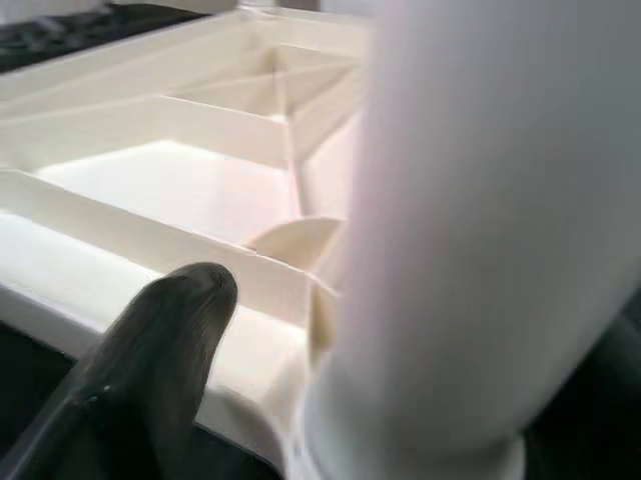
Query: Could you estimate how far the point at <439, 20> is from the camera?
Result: The z-distance from the camera to the point at <439, 20> is 2.6 inches.
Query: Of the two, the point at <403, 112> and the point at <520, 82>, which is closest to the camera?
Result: Out of the point at <403, 112> and the point at <520, 82>, closest to the camera is the point at <520, 82>.
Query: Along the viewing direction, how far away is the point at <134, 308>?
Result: The z-distance from the camera to the point at <134, 308> is 3.3 inches.
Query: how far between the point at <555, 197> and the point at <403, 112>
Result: The distance of the point at <555, 197> from the point at <403, 112> is about 1.2 inches.
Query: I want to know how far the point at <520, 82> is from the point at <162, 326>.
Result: The point at <520, 82> and the point at <162, 326> sit about 2.4 inches from each other.
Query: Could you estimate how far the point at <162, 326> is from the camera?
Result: The point at <162, 326> lies at roughly 2.5 inches from the camera.
